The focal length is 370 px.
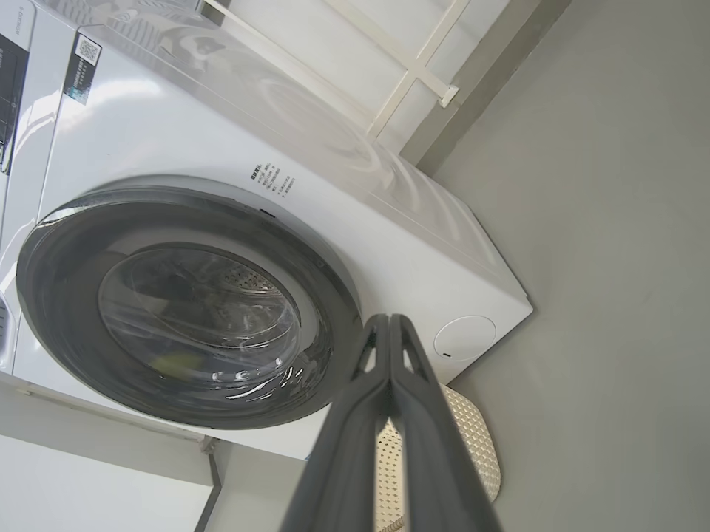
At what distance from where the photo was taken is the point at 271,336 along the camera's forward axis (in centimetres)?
59.9

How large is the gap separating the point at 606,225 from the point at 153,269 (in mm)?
655

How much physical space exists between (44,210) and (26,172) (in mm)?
48

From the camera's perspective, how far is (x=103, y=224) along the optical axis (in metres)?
0.414

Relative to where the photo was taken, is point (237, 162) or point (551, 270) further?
point (551, 270)

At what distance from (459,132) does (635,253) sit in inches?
29.48

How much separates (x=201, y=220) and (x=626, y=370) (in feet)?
1.733

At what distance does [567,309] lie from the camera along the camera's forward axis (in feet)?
1.722

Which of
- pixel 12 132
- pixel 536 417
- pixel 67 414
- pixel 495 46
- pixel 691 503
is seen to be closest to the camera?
pixel 691 503

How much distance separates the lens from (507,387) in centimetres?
56.0

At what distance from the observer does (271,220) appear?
0.418 meters

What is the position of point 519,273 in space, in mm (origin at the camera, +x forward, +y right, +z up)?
(646, 303, -14)

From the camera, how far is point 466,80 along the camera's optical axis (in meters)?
1.099

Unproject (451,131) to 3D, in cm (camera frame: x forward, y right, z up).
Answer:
(108.5, 29.5, 40.9)

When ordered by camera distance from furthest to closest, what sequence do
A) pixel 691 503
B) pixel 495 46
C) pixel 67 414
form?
pixel 67 414
pixel 495 46
pixel 691 503

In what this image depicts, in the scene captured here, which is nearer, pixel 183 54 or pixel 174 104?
pixel 174 104

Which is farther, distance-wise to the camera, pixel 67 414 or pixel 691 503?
pixel 67 414

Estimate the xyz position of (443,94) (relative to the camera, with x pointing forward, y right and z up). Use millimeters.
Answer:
(1092, 272, 526)

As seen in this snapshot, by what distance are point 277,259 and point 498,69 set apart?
995mm

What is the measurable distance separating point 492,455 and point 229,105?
1.851 feet

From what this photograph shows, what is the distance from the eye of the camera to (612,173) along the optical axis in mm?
562

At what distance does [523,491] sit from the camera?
0.462 meters

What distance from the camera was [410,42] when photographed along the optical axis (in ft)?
3.491
